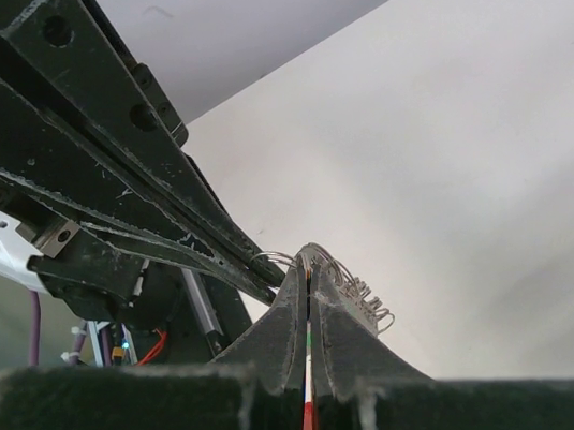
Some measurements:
[request] For this image, is the camera closer to the spot at (571,26) or not, when compared with the spot at (259,58)? Return JSON.
[reply] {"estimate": true}
[request] Where along the depth axis is the spot at (185,349), counting from the camera in cm? Return JSON.
[reply] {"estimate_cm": 44.6}
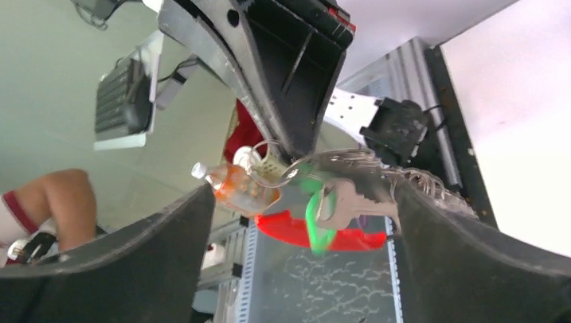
[request] For this image, is the camera closer to the spot at (241,183) or not, when compared with the spot at (166,274)? Return JSON.
[reply] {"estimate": false}
[request] Where along the depth axis is the spot at (391,50), counting from the camera in cm? Return JSON.
[reply] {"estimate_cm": 75.1}
